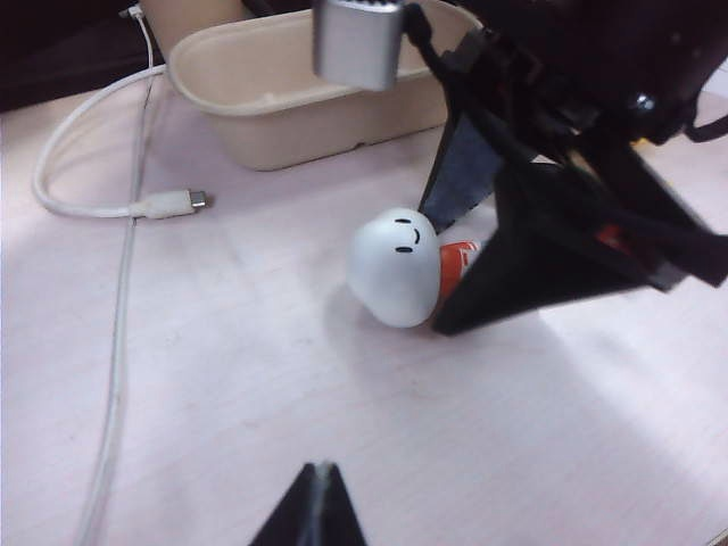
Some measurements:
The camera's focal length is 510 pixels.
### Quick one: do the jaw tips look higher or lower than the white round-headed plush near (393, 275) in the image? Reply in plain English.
The jaw tips are lower in the image.

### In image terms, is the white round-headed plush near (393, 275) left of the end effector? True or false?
False

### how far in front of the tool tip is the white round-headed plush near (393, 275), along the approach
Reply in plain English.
Along the tool axis, the white round-headed plush near (393, 275) sits beyond the tool tip by 4.3 inches.

